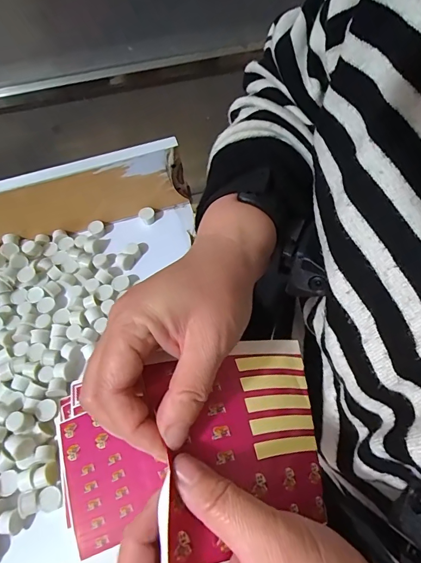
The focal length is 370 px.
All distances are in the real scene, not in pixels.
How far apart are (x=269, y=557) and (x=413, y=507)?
83 mm

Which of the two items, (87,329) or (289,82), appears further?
(87,329)

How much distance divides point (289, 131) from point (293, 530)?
0.755 ft

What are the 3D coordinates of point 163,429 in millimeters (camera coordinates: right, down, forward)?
(-22, 70, 178)

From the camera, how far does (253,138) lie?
0.267m

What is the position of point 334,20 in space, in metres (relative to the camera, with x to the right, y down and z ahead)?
(0.071, -0.149, 0.212)

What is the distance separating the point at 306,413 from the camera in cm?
22.8

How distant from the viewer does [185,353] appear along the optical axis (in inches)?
7.33

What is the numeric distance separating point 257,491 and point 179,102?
83.3 cm

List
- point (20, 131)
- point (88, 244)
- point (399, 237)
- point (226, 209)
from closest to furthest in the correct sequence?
point (399, 237), point (226, 209), point (88, 244), point (20, 131)

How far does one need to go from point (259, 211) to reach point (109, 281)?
0.199 metres

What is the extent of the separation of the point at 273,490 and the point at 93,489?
0.148 meters

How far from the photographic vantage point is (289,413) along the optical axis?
0.220 m

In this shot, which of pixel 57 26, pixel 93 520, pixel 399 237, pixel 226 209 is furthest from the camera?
pixel 57 26

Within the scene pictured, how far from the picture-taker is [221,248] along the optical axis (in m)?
0.215

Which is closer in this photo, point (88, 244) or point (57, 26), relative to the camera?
point (88, 244)

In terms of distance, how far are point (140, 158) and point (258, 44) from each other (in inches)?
22.40

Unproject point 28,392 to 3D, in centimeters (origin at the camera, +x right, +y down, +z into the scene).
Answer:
(-15.4, 9.4, 31.7)

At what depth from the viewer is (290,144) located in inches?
10.42

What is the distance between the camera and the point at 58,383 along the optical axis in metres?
0.319

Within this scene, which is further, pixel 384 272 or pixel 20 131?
pixel 20 131

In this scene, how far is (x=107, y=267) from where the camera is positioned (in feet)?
1.269

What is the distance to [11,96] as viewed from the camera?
2.484 ft
